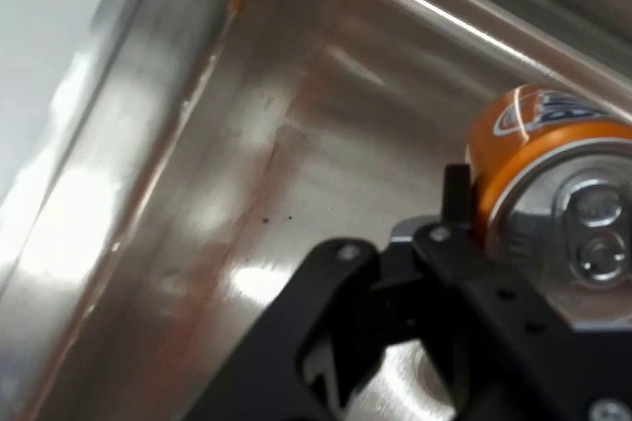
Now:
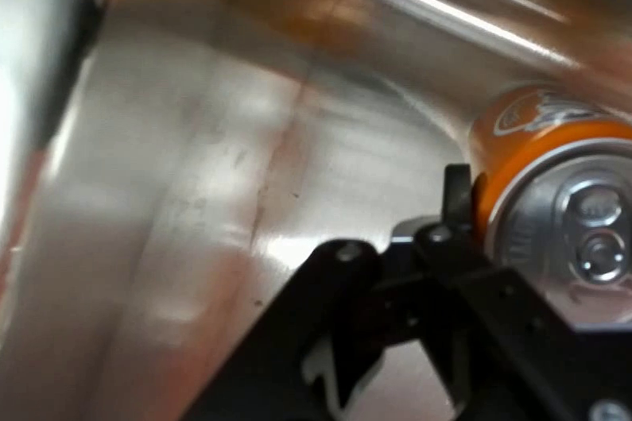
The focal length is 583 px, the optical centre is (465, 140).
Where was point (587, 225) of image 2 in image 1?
moved
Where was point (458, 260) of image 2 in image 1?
on the gripper
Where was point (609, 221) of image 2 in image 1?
moved
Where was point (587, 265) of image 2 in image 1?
moved
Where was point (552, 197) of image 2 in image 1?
moved
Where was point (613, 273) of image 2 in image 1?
moved
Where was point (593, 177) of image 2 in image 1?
moved
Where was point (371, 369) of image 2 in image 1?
on the gripper
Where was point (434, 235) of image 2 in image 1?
on the gripper
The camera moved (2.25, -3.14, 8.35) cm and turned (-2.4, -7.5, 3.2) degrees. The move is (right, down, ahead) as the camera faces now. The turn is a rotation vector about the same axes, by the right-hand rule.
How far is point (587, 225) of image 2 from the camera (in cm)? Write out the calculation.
Same point in image 1: it moved, so can't triangulate
Depth by eye ≈ 13.7 cm
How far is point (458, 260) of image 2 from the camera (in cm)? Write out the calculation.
Same point in image 1: it moves with the camera, so can't triangulate
Depth by eye ≈ 11.4 cm
